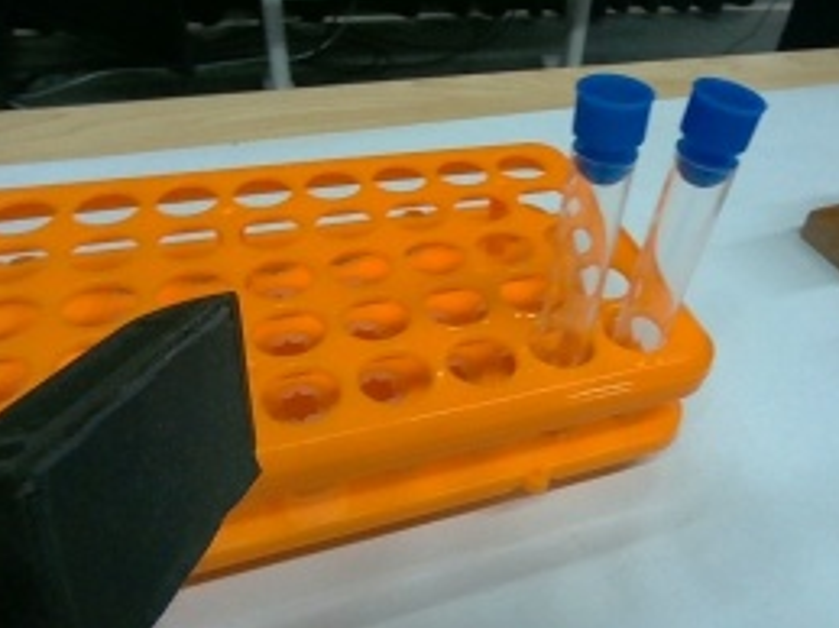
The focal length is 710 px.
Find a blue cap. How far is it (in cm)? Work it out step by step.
Pixel: (617, 95)
Edge pixels: (605, 184), (617, 74)
Apparent size = √((617 - 605)² + (184 - 74)²) = 111 px
Physical size ≈ 2.3 cm
Distance from the camera = focal length · physical size / apparent size = 710 · 2.3 / 111 = 14.7 cm
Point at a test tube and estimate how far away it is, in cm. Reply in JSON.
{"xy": [727, 108], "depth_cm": 14.5}
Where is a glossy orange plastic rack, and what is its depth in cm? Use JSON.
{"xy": [383, 254], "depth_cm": 21.1}
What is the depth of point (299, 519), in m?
0.172
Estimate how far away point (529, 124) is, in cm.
39.0
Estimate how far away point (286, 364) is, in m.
0.173
